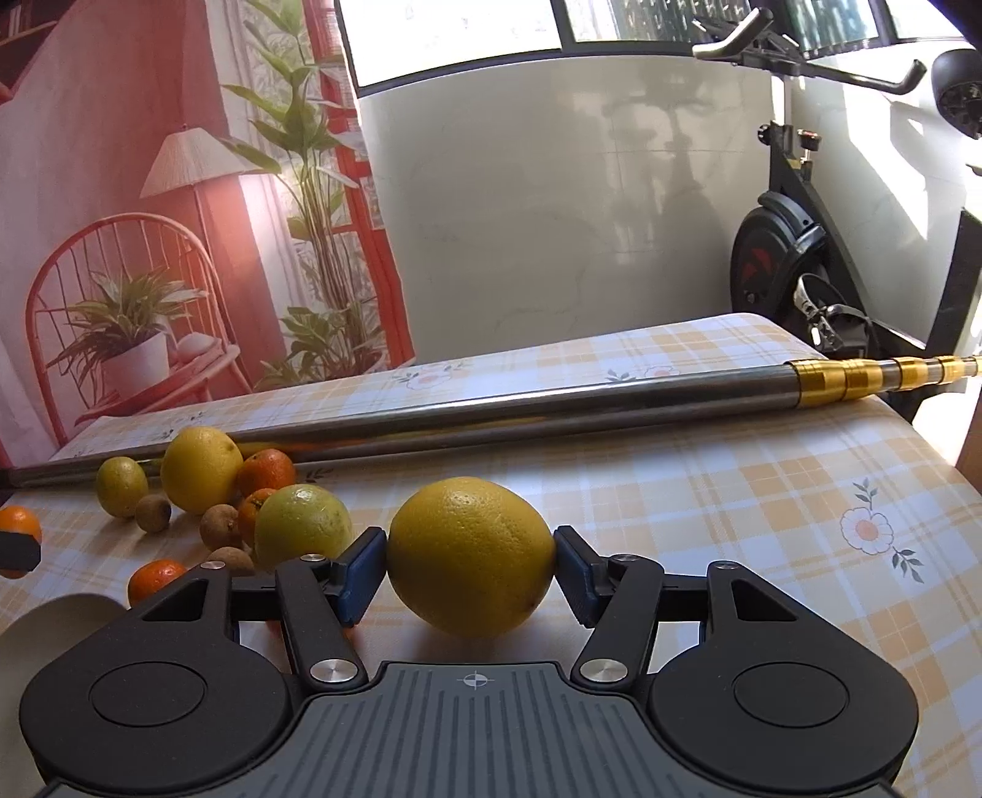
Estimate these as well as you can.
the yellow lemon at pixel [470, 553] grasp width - 49 mm
